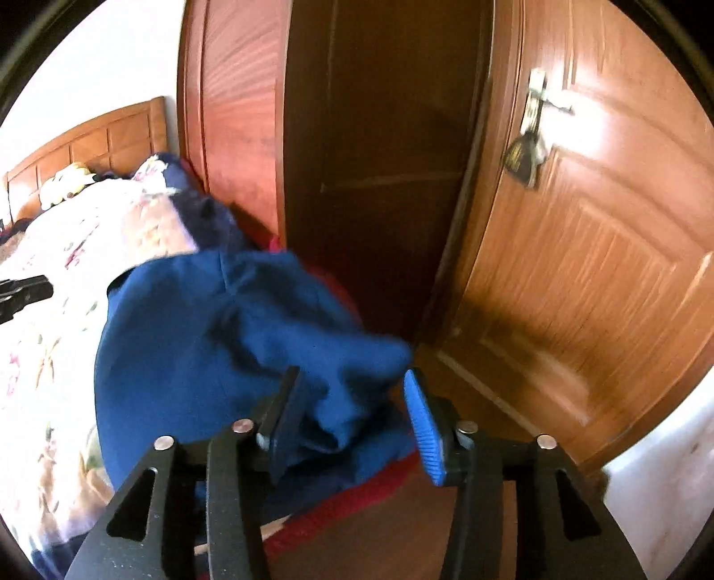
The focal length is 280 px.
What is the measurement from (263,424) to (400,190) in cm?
49.3

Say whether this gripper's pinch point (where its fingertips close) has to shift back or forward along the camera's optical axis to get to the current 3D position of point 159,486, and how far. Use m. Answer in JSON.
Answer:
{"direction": "back", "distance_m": 0.084}

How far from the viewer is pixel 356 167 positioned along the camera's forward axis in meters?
0.387

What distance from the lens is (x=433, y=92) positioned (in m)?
0.379

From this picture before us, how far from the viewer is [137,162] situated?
3.752 feet

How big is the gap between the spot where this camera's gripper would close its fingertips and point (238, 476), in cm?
8.2

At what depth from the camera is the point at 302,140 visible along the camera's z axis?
1.002ft

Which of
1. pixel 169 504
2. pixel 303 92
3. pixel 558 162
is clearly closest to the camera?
pixel 169 504

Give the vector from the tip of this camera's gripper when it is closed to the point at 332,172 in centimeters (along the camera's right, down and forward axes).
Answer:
(-3.3, -22.3, 23.5)

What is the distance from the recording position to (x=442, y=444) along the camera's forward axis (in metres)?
0.070

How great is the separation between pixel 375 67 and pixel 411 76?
0.086 metres

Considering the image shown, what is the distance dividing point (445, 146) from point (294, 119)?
0.352 m

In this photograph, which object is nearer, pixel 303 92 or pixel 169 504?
pixel 169 504

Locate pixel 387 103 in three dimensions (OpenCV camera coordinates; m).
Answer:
(0.050, -0.306, 0.342)

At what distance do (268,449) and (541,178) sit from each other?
0.610 meters

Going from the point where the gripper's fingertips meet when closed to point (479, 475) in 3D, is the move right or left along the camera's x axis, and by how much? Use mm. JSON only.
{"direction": "right", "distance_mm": 31}

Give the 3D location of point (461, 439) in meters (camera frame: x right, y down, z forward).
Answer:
(0.032, 0.041, 0.071)

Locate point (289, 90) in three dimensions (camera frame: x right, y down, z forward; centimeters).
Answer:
(-7.6, -25.1, 24.8)

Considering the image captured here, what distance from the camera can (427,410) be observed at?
0.283 feet

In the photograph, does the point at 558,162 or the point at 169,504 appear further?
the point at 558,162

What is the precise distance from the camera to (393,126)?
0.379m

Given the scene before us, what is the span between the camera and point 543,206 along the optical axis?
44.8cm

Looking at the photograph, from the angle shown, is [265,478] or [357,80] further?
[357,80]

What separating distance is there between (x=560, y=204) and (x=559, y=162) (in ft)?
0.288

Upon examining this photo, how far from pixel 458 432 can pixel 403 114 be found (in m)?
0.464

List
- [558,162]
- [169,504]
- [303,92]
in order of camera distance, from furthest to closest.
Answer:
[558,162] > [303,92] > [169,504]

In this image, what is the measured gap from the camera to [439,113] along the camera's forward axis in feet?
1.382
